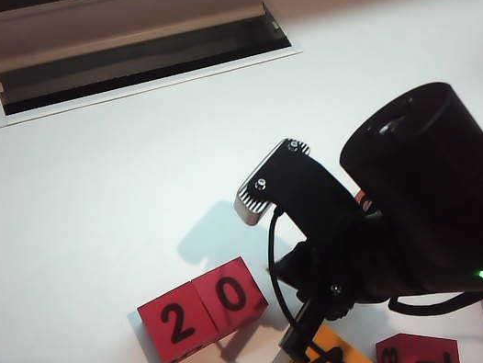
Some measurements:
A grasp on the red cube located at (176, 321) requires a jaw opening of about 5.0 cm.
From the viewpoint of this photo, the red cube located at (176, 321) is 34.6 cm away.
